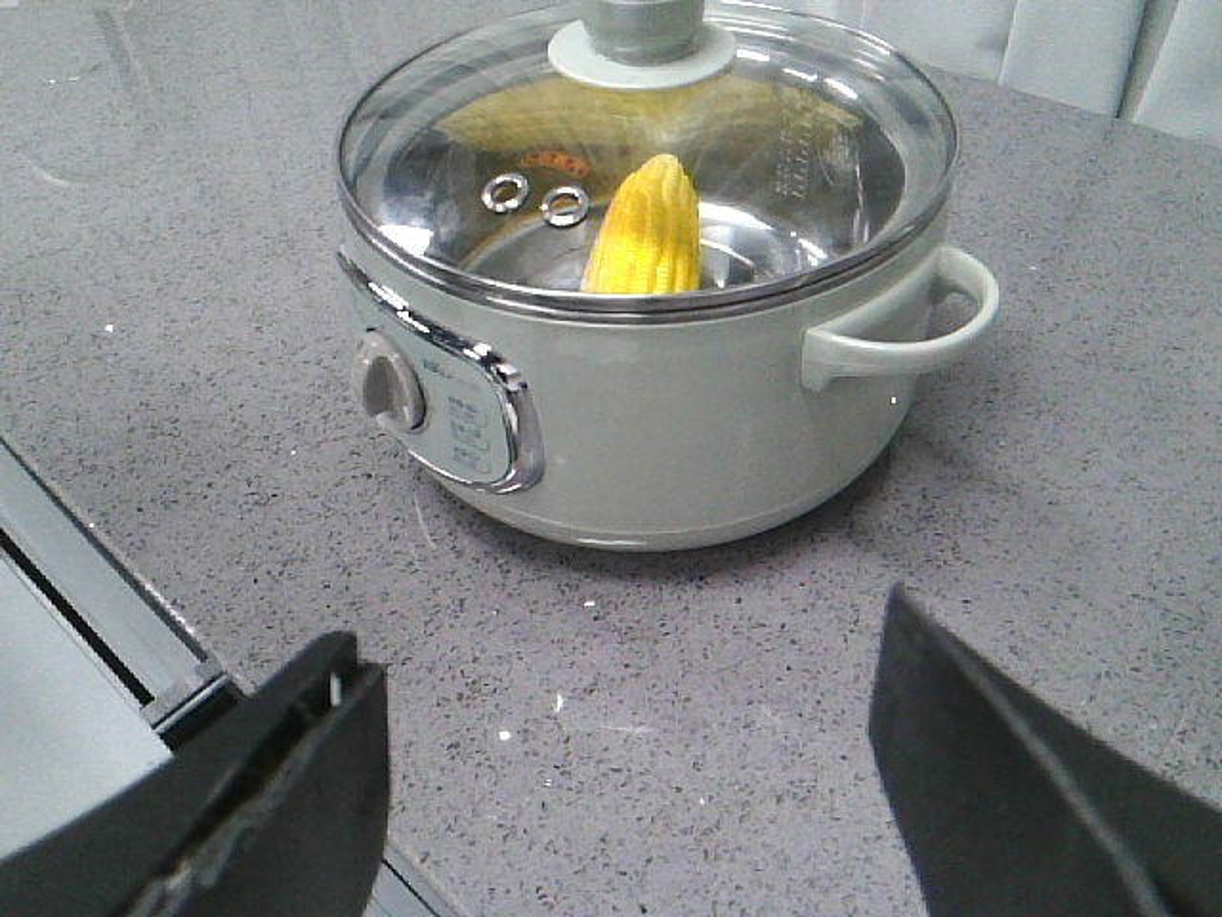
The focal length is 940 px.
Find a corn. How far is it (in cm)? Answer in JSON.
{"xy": [644, 228], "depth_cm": 40.7}
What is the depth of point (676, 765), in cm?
33.3
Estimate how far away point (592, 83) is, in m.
0.363
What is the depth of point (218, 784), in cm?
8.0
